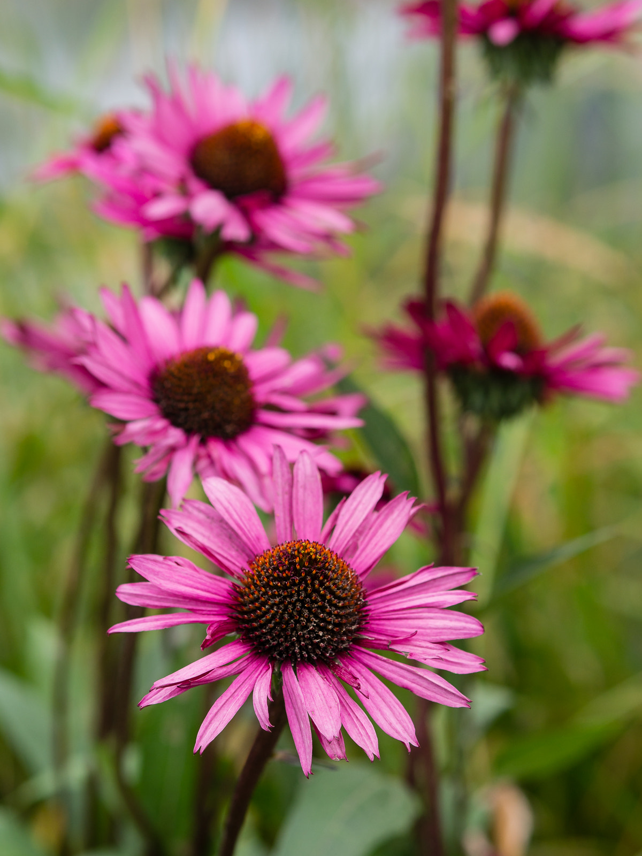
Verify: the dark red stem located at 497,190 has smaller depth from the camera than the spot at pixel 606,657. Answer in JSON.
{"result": true}
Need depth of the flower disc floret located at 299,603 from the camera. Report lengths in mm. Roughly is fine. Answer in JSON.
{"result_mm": 297}
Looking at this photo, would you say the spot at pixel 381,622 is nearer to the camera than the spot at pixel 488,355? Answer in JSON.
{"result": true}
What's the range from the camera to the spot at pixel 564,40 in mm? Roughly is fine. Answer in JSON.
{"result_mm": 447}
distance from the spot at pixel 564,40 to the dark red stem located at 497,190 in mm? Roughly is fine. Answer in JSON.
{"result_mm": 63}
